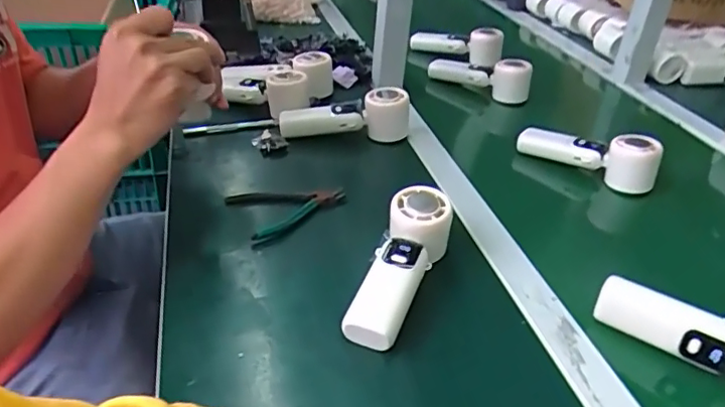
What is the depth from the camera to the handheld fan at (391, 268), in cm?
50.1
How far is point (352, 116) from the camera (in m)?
0.705
